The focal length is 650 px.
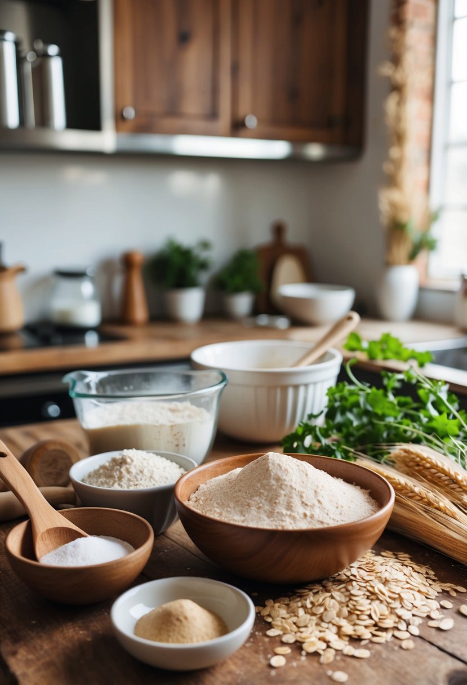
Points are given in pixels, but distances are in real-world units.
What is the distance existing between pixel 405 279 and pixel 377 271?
0.32 meters

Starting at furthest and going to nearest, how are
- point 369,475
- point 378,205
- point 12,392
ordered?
point 378,205 → point 12,392 → point 369,475

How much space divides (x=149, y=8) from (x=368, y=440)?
6.72 ft

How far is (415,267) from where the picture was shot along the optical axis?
291 cm

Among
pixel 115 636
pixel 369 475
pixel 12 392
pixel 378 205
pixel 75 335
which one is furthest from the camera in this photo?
pixel 378 205

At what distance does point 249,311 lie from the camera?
3186mm

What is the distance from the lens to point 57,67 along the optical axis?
2336mm

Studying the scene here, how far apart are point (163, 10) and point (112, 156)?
2.17 feet

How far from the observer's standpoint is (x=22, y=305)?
2764mm

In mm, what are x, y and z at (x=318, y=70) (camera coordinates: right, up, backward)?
(386, 1235, -2930)

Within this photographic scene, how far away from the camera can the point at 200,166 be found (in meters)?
3.12

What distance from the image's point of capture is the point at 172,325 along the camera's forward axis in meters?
2.82

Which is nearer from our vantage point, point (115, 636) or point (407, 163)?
point (115, 636)

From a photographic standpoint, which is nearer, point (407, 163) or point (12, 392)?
point (12, 392)

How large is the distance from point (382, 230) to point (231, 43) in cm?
107

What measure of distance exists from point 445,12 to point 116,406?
2551 millimetres

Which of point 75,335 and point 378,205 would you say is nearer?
point 75,335

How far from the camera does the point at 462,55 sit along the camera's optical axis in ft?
9.00

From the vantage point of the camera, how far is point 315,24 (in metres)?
2.88

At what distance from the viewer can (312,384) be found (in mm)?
1174

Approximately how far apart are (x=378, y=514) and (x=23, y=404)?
5.48ft

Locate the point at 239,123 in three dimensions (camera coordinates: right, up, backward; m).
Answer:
(0.03, 0.92, -2.71)

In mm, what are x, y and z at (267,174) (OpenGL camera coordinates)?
(176, 861, -3318)
